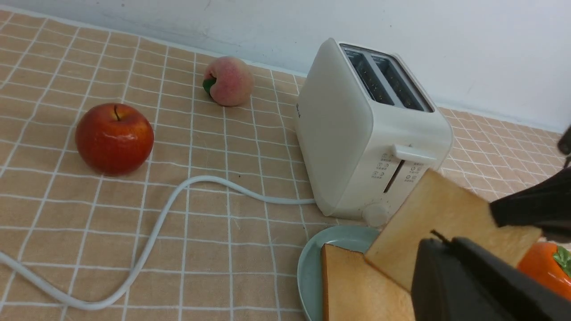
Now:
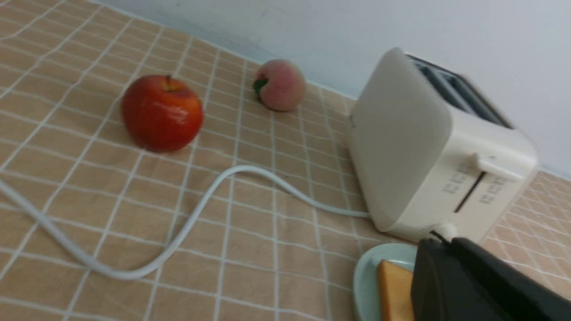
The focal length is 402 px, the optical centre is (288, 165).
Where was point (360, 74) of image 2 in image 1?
[310, 50]
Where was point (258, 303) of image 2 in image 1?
[215, 305]
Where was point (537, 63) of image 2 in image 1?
[480, 21]
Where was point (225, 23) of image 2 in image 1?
[170, 17]
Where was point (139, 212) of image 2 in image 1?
[104, 241]
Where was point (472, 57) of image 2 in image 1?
[417, 23]
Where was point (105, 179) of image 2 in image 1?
[69, 214]
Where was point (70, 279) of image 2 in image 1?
[51, 315]
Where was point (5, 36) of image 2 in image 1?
out of view
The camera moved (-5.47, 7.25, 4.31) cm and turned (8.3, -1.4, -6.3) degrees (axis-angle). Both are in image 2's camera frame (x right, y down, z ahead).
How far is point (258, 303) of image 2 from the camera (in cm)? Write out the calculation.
Same point in image 1: (215, 305)
Lens distortion: small
Without the rotation = (215, 305) rotated by (-8.3, 1.4, 6.3) degrees = (202, 364)
Shift in y = 364 - 303 = 61 px
Pixels from centre = 364 - 165 = 199 px
Depth = (focal length * move down - pixels from centre * move ahead) / shift = (402 * 7.25 - 199 * 4.31) / 61 = (2914.5 - 857.69) / 61 = 2056.81 / 61 = 33.7 cm
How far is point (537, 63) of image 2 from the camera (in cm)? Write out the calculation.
Same point in image 1: (480, 21)
Lens distortion: small
Without the rotation = (480, 21) rotated by (-8.3, 1.4, 6.3) degrees = (496, 104)
Shift in x = 496 - 537 = -41 px
Pixels from centre = 496 - 288 = 208 px
Depth = (focal length * move right - pixels from centre * move ahead) / shift = (402 * (-5.47) - 208 * 4.31) / (-41) = (-2198.94 - 896.48) / (-41) = -3095.42 / (-41) = 75.5 cm
